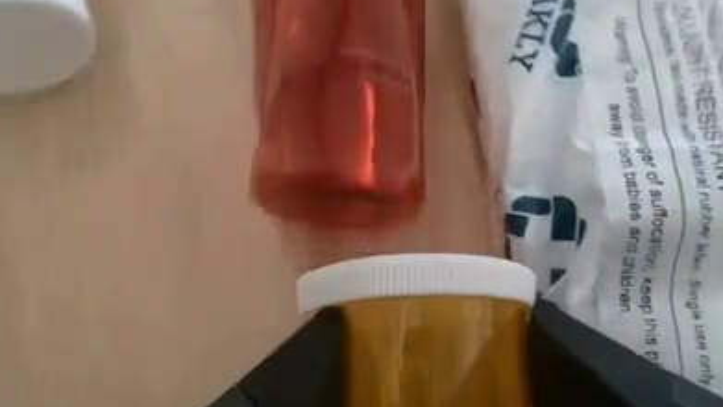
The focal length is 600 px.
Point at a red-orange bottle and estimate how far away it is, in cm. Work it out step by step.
Location: (339, 76)
Edges: (256, 56), (422, 56)
Apparent span = 422 − 256 = 166 px
True span ≈ 3.6 cm
Distance from the camera = focal length × true span ÷ apparent span = 600 × 3.6 ÷ 166 = 13.0 cm
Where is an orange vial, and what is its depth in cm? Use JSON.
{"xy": [437, 391], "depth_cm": 8.4}
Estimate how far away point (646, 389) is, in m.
0.072
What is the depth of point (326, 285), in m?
0.091
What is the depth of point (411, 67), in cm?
12.5
